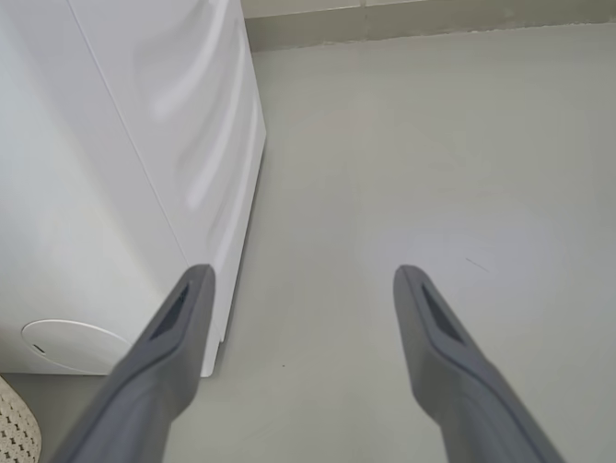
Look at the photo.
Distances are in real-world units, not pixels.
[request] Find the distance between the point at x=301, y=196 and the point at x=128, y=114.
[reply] about 0.379 metres
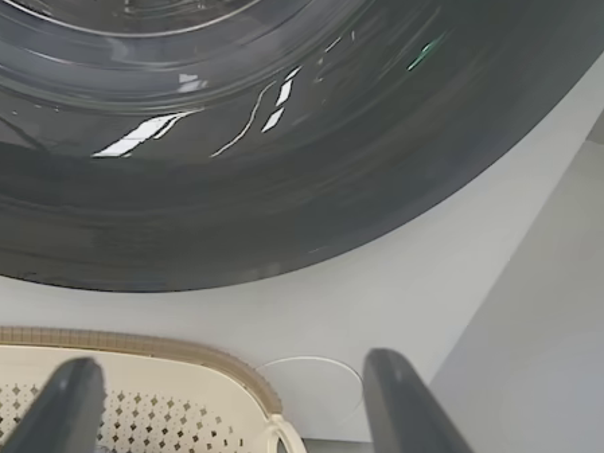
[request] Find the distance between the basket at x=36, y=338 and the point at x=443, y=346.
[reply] about 0.297 metres
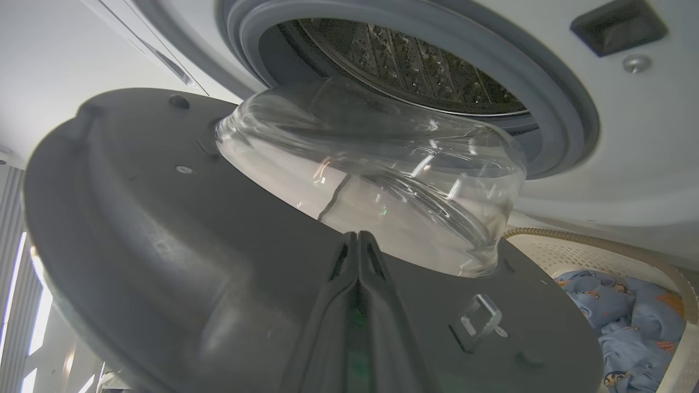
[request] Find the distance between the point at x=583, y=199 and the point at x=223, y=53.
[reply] about 0.416 metres
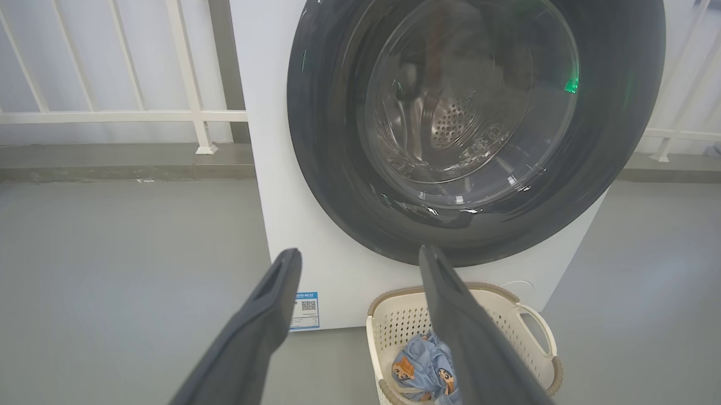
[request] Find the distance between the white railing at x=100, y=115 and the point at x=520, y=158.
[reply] about 1.364 metres
